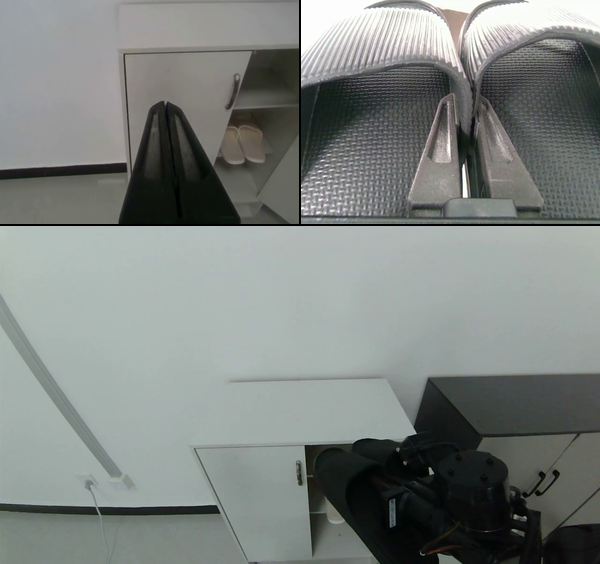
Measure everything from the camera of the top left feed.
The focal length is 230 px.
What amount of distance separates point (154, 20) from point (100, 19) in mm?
224

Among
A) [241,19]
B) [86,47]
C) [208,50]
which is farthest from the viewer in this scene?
[86,47]

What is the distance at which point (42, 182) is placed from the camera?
3.773 ft

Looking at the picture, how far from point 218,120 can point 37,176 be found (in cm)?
99.0

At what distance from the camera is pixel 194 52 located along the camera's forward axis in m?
0.46

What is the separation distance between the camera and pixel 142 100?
0.52 m

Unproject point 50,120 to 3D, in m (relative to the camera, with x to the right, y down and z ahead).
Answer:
(-0.412, 0.035, 0.941)

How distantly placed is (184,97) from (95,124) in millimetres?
556

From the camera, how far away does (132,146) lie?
611 millimetres

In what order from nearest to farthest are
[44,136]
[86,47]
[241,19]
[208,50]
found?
1. [208,50]
2. [241,19]
3. [86,47]
4. [44,136]

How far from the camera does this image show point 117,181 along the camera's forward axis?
1.17 meters

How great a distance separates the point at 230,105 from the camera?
55.3 cm

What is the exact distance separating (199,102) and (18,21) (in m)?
0.58

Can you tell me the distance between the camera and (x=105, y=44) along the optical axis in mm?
754

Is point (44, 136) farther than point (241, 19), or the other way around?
point (44, 136)

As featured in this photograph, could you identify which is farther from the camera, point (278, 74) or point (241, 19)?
point (278, 74)

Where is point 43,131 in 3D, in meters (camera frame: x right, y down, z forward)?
(-0.457, 0.085, 0.978)

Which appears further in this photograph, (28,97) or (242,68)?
(28,97)

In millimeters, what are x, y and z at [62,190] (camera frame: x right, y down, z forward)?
(-434, 392, 1121)

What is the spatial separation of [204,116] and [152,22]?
0.26 metres

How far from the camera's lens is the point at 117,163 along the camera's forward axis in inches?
45.53

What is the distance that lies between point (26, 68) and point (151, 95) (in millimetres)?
516

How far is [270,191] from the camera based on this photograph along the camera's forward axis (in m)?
0.87
